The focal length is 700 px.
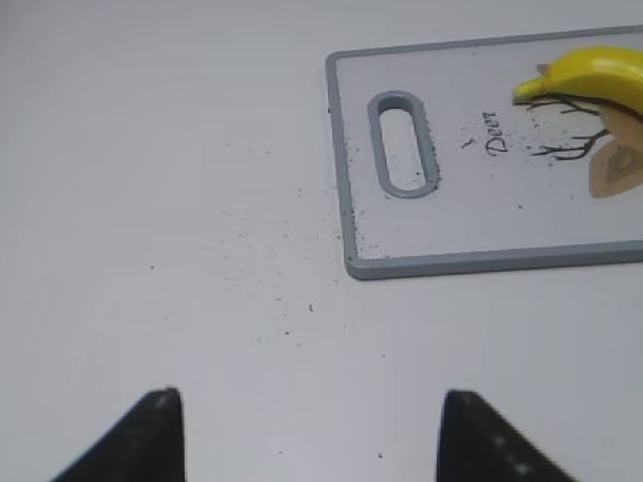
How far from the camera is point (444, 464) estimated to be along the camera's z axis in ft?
0.37

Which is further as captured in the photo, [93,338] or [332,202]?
[332,202]

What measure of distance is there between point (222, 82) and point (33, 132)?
147 mm

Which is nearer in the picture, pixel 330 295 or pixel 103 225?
pixel 330 295

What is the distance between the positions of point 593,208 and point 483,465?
1.251 ft

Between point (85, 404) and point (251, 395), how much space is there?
0.09m

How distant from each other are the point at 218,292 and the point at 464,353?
14.7 centimetres

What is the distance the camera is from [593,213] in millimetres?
440

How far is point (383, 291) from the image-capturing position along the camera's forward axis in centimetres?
41.3

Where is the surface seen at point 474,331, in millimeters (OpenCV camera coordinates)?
(85, 50, 393)

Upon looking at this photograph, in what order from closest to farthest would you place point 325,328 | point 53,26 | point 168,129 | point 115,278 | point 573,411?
point 573,411
point 325,328
point 115,278
point 168,129
point 53,26

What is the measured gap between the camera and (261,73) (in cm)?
55.7

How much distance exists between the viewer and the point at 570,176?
46.1 centimetres

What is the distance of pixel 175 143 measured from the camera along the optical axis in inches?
20.01

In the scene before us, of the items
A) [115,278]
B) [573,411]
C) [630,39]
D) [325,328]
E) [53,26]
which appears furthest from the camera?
[53,26]

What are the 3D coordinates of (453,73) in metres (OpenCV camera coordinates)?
(0.099, -0.126, 0.538)

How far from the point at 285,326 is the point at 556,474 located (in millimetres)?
314

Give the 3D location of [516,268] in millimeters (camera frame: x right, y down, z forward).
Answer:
(115, 16, 420)

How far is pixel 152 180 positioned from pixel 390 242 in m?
0.17

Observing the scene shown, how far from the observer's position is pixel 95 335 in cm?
40.0

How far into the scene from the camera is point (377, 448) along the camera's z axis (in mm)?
349

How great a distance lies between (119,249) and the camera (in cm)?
44.3
